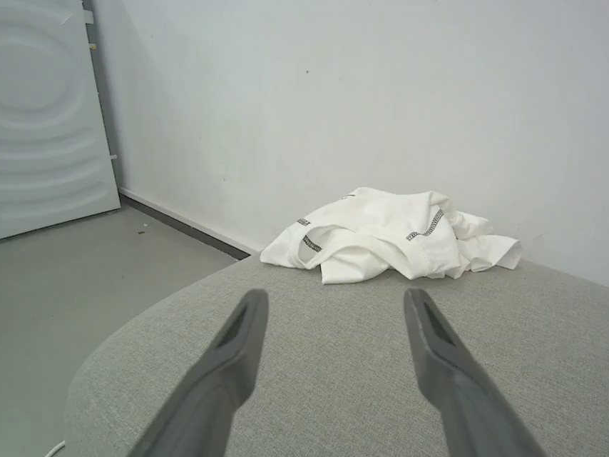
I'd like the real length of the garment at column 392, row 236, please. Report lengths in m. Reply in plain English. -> A ruler laid along the garment at column 392, row 236 would read about 0.29 m.
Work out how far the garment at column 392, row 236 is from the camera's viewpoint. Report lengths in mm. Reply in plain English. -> The distance between the lens and the garment at column 392, row 236 is 394 mm.
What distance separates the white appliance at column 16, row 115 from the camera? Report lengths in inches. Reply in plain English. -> In this image, the depth of the white appliance at column 16, row 115 is roughly 41 in.
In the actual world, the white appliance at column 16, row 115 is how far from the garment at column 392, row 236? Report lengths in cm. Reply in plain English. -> The vector from the white appliance at column 16, row 115 to the garment at column 392, row 236 has a length of 132 cm.
